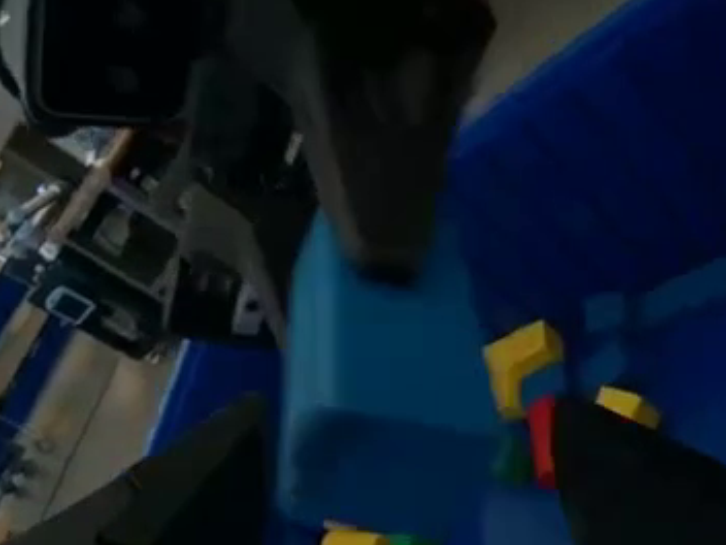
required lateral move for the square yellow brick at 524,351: right
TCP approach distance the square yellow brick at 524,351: 370 millimetres
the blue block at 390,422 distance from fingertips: 9 millimetres
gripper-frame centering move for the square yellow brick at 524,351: 113 millimetres right; 152 millimetres down
